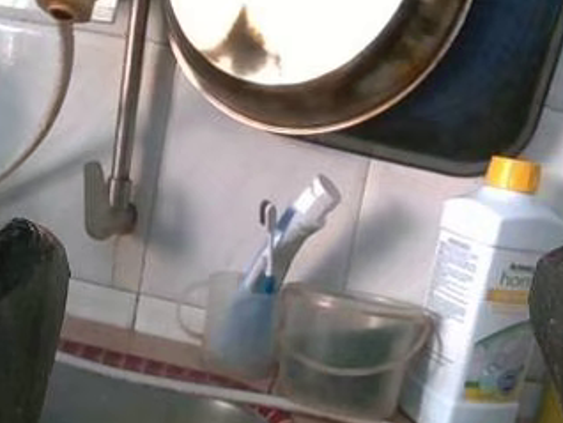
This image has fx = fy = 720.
The spot at pixel (415,422) has a depth from the camera of 22.9 in.
From where the picture was taken, the spot at pixel (514,84) is about 22.7 in away.
The range from the camera to the spot at pixel (206,230) is 26.3 in.
Between the spot at pixel (388,114) and the spot at pixel (110,271), the one that lies farther from the camera is the spot at pixel (110,271).
The spot at pixel (254,103) appears at a camera distance of 23.6 in.
